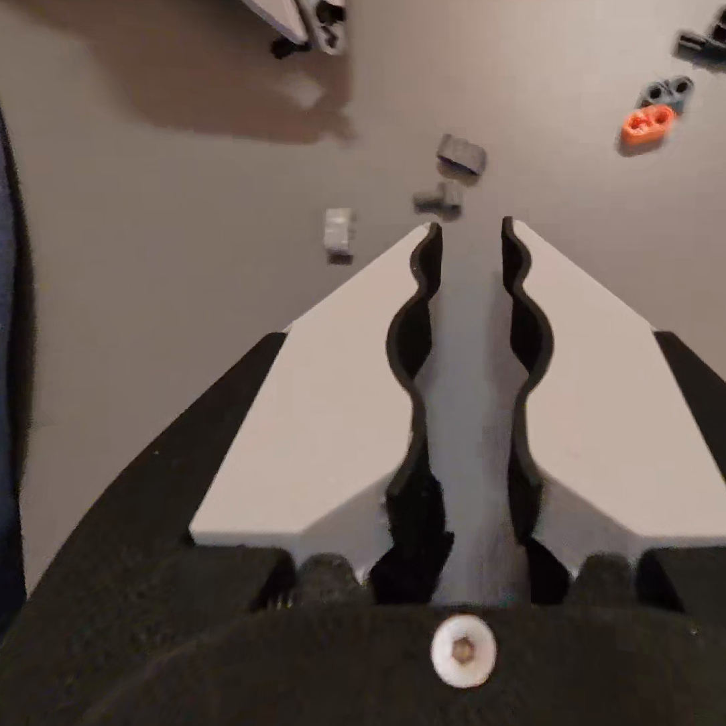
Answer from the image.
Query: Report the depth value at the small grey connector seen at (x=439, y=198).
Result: Estimated at 16.6 cm.
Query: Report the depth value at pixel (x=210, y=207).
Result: Estimated at 19.4 cm.
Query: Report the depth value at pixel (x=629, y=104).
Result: Estimated at 15.0 cm.
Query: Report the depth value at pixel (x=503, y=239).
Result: Estimated at 12.2 cm.
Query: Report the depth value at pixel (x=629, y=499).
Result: Estimated at 6.5 cm.
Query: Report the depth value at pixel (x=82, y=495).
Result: Estimated at 21.1 cm.
